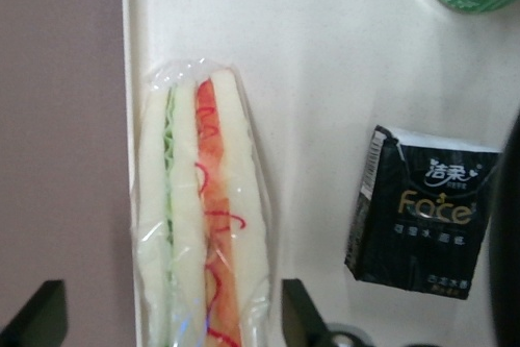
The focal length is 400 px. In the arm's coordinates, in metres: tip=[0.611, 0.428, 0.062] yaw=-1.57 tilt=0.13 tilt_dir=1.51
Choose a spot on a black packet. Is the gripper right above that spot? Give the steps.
Black packet: at (420, 209)
Where the gripper would land: (177, 286)
Offset right in the picture ≈ 0.104 m
Offset up in the picture ≈ 0.020 m
Picture right, in the arm's axes = (cos(yaw), sin(yaw)) = (cos(-1.57), sin(-1.57)) = (0.001, -1.000)
Picture up, in the arm's axes = (-sin(yaw), cos(yaw)) = (1.000, 0.001)
Move = offset right × picture right + offset up × picture up = 0.104 × (0.001, -1.000) + 0.020 × (1.000, 0.001) = (0.020, -0.104) m
New position = tip + move = (0.611, 0.428) + (0.020, -0.104) = (0.631, 0.324) m
Distance to move = √(0.020² + (-0.104)²) = 0.106 m
Lined up (within 0.02 m)? 0.106 ≥ 0.02, so no
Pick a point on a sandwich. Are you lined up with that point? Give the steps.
Sandwich: at (204, 231)
Where the gripper would land: (177, 286)
Offset right in the picture ≈ 0.010 m
Offset up in the picture ≈ 0.020 m
Picture right, in the arm's axes = (cos(yaw), sin(yaw)) = (cos(-1.57), sin(-1.57)) = (0.001, -1.000)
Picture up, in the arm's axes = (-sin(yaw), cos(yaw)) = (1.000, 0.001)
Move = offset right × picture right + offset up × picture up = 0.010 × (0.001, -1.000) + 0.020 × (1.000, 0.001) = (0.020, -0.010) m
New position = tip + move = (0.611, 0.428) + (0.020, -0.010) = (0.631, 0.418) m
Distance to move = √(0.020² + (-0.010)²) = 0.022 m
Lined up (within 0.02 m)? 0.022 ≥ 0.02, so no
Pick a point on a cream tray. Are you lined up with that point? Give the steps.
Cream tray: at (302, 23)
Where the gripper would land: (177, 286)
Offset right in the picture ≈ 0.052 m
Offset up in the picture ≈ 0.109 m
Picture right, in the arm's axes = (cos(yaw), sin(yaw)) = (cos(-1.57), sin(-1.57)) = (0.001, -1.000)
Picture up, in the arm's axes = (-sin(yaw), cos(yaw)) = (1.000, 0.001)
Move = offset right × picture right + offset up × picture up = 0.052 × (0.001, -1.000) + 0.109 × (1.000, 0.001) = (0.109, -0.052) m
New position = tip + move = (0.611, 0.428) + (0.109, -0.052) = (0.720, 0.376) m
Distance to move = √(0.109² + (-0.052)²) = 0.121 m
Lined up (within 0.02 m)? 0.121 ≥ 0.02, so no
